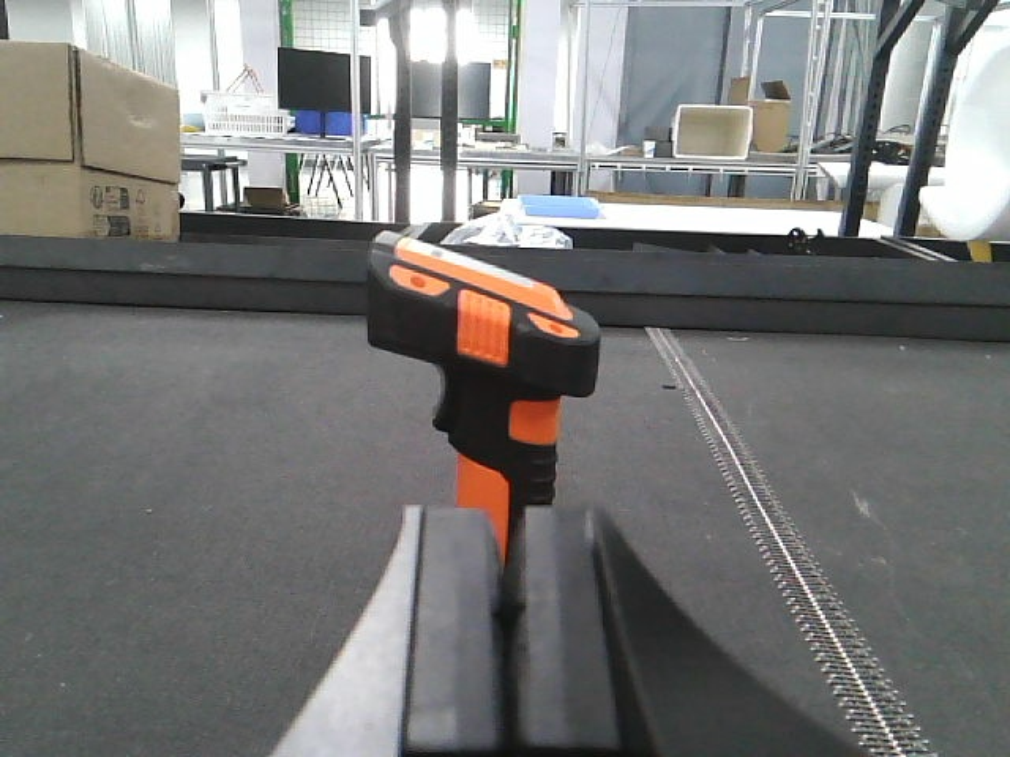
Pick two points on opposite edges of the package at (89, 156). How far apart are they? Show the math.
Real size ~ 21.1 cm
Endpoints: (89, 54), (89, 235)
Size in pixels = 235 - 54 = 181 px
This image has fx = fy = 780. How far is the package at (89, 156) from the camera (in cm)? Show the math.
Distance = focal length * real size / size in pixels = 780 * 21.1 / 181 = 90.9 cm
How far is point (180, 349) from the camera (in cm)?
77.3
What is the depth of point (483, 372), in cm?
30.2
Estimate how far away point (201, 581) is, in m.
0.40
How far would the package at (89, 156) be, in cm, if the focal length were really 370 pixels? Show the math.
Distance = focal length * real size / size in pixels = 370 * 21.1 / 181 = 43.1 cm
